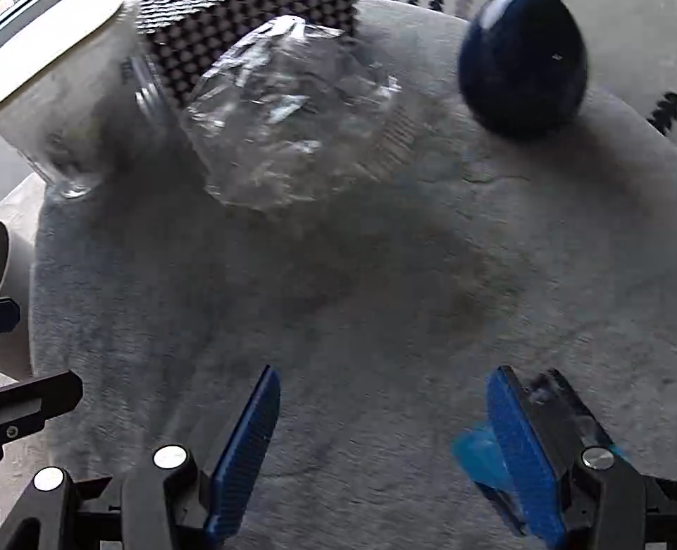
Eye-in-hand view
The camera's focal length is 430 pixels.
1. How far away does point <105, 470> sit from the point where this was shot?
Maybe 233 millimeters.
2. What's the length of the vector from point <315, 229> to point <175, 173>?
Somewhere around 142 millimeters.
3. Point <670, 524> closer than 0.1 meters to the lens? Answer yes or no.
yes
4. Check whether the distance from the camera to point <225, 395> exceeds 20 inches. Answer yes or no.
no
